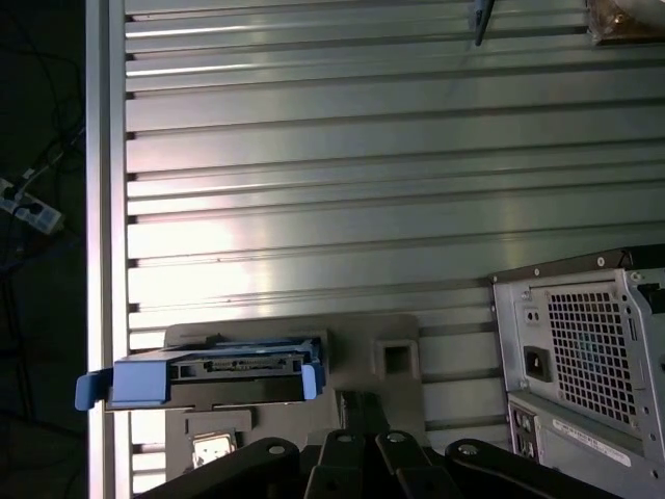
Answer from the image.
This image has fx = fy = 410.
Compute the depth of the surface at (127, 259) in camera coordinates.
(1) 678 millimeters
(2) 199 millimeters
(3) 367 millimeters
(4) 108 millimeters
(3) 367 millimeters
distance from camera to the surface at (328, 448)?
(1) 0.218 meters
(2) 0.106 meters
(2) 0.106 meters
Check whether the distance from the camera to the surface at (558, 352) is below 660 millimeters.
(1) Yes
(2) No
(1) Yes
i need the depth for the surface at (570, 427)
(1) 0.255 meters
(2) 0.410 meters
(1) 0.255 meters
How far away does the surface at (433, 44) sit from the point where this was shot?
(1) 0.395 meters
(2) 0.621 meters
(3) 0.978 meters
(1) 0.395 meters
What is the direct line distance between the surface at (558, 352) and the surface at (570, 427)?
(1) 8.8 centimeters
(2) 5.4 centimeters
(2) 5.4 centimeters
